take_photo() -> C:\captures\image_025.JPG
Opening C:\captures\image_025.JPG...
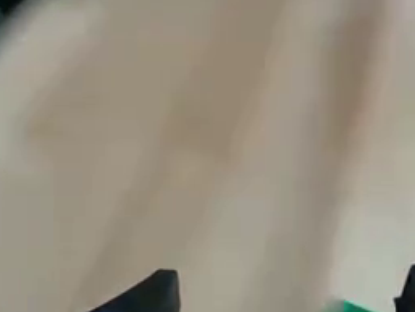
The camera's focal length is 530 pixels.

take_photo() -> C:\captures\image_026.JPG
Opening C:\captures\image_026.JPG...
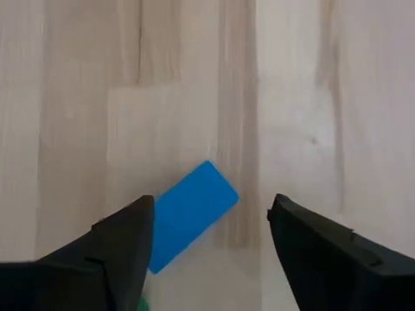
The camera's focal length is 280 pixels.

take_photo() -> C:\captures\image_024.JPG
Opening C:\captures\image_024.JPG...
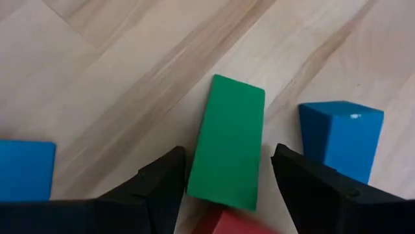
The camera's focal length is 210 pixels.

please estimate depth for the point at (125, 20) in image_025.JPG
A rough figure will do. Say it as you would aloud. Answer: Twenty-eight centimetres
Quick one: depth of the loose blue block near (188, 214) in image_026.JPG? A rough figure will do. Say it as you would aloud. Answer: Fifteen centimetres
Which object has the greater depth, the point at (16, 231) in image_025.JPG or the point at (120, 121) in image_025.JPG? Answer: The point at (120, 121) in image_025.JPG
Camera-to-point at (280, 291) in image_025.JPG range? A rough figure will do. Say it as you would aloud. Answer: Sixteen centimetres
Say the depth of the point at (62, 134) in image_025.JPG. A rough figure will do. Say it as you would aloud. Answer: Twenty-two centimetres
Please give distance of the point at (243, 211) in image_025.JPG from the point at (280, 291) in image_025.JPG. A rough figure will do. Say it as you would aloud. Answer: Three centimetres
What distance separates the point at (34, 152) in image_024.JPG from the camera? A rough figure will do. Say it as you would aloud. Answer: Nine centimetres
